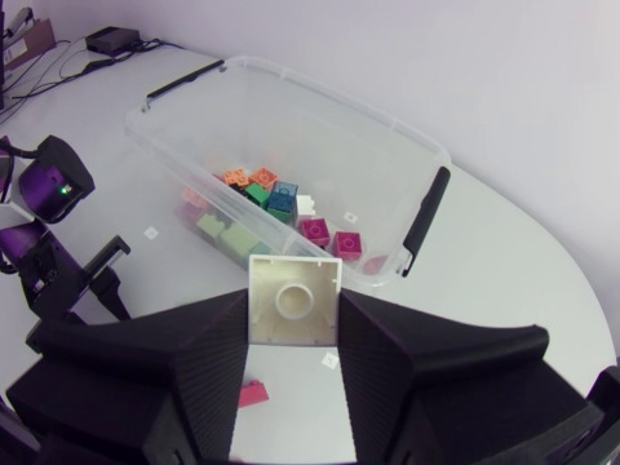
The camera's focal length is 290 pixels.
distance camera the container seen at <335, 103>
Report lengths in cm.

29.9

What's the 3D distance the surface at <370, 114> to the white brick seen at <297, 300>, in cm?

24.4

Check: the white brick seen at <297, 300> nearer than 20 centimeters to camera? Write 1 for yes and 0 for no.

1

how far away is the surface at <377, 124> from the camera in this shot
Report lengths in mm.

287

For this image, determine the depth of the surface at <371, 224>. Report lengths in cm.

37.6

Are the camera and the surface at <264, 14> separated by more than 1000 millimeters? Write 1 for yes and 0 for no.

0

